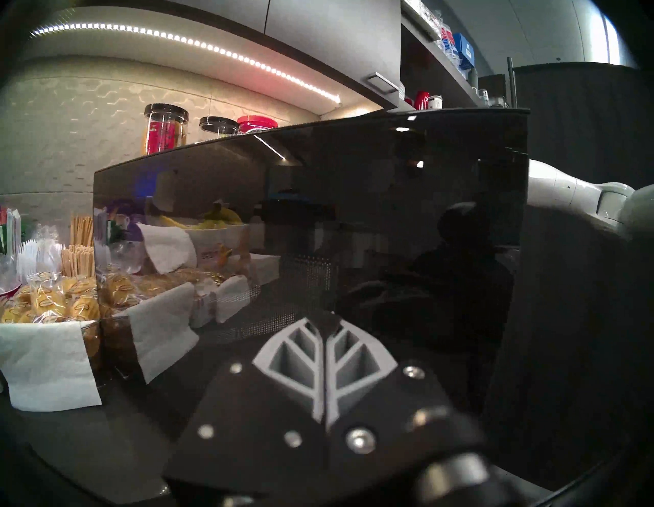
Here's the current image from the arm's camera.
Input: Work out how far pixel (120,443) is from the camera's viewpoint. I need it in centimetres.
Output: 21.0
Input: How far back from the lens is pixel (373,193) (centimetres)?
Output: 11.3
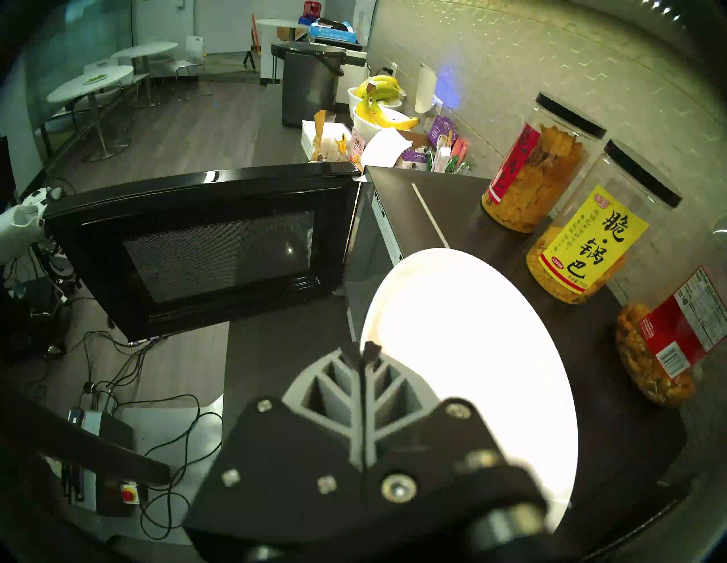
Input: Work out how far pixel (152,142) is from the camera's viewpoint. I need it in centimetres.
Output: 248.6
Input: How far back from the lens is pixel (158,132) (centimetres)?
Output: 263.4
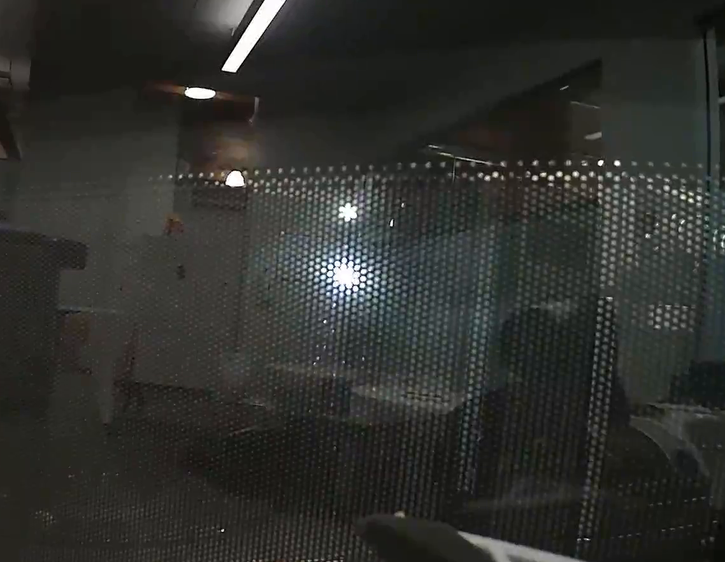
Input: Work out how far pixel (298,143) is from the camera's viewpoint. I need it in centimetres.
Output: 16.1
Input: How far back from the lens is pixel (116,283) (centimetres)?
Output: 16.7
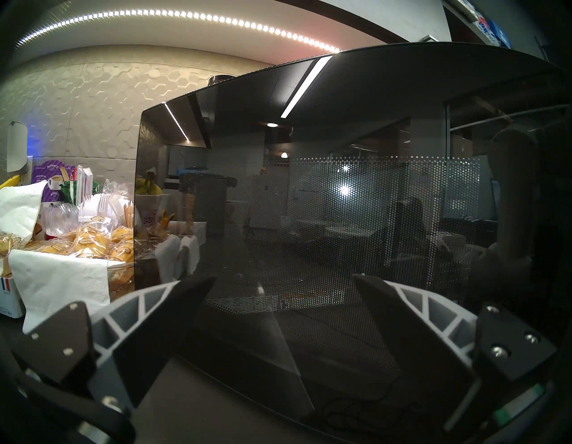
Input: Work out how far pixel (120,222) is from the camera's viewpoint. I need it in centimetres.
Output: 42.3
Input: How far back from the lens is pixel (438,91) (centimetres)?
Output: 11.3
